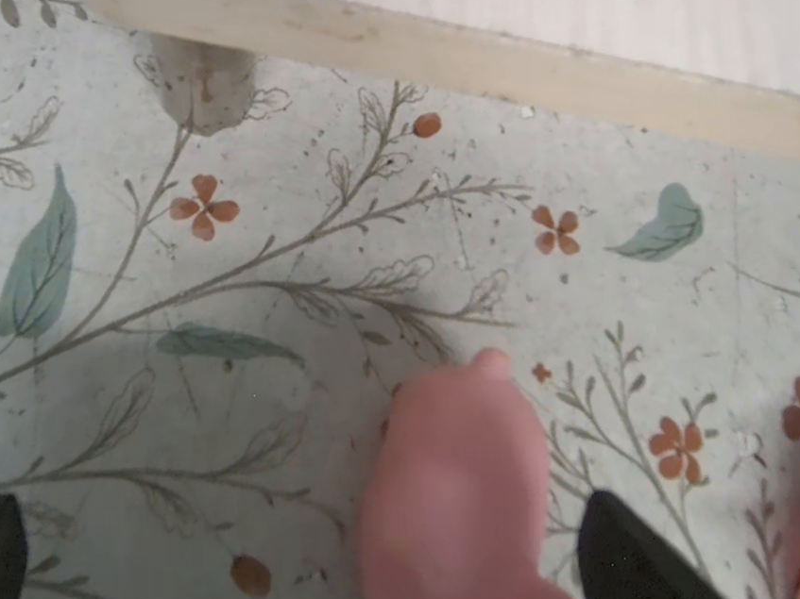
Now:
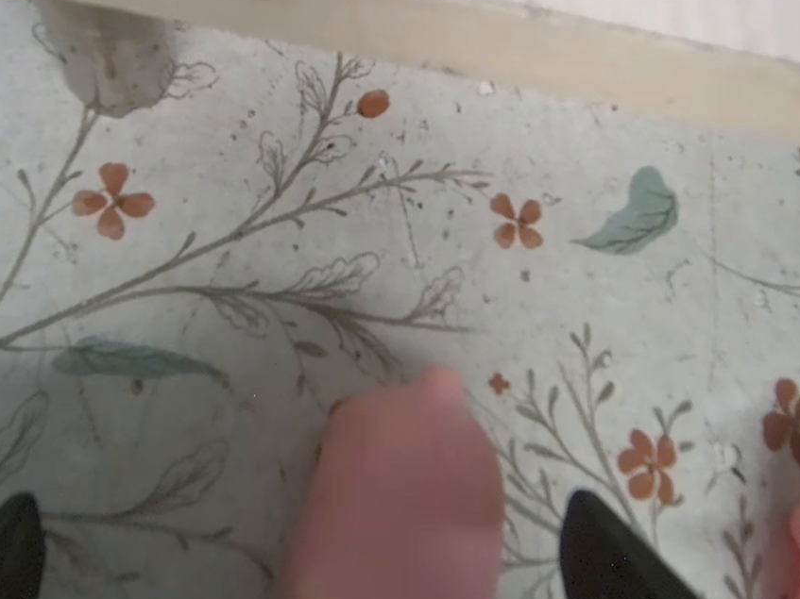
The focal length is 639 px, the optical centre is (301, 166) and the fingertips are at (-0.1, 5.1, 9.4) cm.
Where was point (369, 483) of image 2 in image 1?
[434, 445]
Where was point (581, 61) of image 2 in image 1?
[614, 92]
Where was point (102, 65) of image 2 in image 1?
[199, 91]
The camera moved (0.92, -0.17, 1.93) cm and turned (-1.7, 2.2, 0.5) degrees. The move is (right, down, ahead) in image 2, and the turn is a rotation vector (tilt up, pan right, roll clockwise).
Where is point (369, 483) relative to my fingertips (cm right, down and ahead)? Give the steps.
In image 1: (434, 445)
Lens distortion: small
With the camera's turn undone = (434, 445) rotated by (1.7, -2.2, -0.5) degrees = (409, 420)
Disparity in y = 420 - 483 = -63 px
Pixels from centre = 420 - 166 = 254 px
Depth = (focal length * move down - pixels from centre * move ahead) / disparity = (639 * (-0.17) - 254 * 1.93) / (-63) = (-108.63 - 490.22) / (-63) = -598.85 / (-63) = 9.5 cm
Right of the camera ≈ 1.0 cm
Down from the camera ≈ 4.4 cm
From the fingertips = (right, down, depth) - fingertips = (1.0, 4.4, 9.5) - (-0.1, 5.1, 9.4) = (1.1, -0.7, 0.1) cm
If I closed now, would that point be between the fingertips? yes
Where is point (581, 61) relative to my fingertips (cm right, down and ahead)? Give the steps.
In image 1: (614, 92)
Lens distortion: small, but non-square pixels can throw off triangulation
Estimated depth ≈ 8.0 cm
Right of the camera = (x - centre x) * depth / focal length = (581 - 301) * 8.0 / 639 = 3.5 cm
Down from the camera = (y - centre y) * depth / focal length = (61 - 166) * 8.0 / 639 = -1.3 cm
From the fingertips = (right, down, depth) - fingertips = (3.5, -1.3, 8.0) - (-0.1, 5.1, 9.4) = (3.6, -6.4, -1.4) cm
If I closed now, would that point be between the fingertips? no
